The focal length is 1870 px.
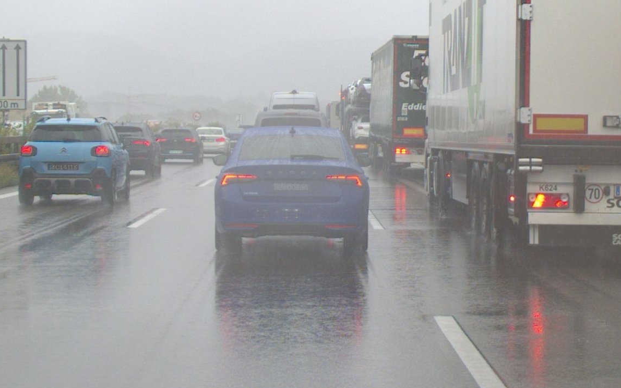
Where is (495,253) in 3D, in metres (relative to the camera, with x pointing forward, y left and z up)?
(18.95, -1.87, -0.60)

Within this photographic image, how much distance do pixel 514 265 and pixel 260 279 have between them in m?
2.92

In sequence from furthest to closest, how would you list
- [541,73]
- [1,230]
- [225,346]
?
[1,230] → [225,346] → [541,73]

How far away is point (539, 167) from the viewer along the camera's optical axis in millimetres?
18854

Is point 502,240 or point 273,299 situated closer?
point 502,240

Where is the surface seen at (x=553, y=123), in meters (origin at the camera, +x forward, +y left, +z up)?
(18.87, -2.46, 0.71)

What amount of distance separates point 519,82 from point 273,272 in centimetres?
354

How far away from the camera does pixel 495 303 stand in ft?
62.0

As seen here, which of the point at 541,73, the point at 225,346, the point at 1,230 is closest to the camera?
the point at 541,73

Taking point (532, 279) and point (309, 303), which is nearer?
point (532, 279)

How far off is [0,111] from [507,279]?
36.0m

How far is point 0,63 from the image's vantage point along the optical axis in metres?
52.8

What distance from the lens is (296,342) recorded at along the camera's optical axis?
20.3m

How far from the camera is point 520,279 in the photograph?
1888 centimetres

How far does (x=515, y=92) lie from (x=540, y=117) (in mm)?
355

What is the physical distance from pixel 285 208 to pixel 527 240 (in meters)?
2.83

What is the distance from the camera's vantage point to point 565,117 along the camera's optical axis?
1886cm

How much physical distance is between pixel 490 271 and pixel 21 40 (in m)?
36.0

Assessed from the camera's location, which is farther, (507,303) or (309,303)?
(309,303)

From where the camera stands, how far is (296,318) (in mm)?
20321

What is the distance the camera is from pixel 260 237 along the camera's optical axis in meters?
20.5

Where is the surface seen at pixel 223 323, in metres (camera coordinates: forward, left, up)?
(20.34, 0.94, -1.40)

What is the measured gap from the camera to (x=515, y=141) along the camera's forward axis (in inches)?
748
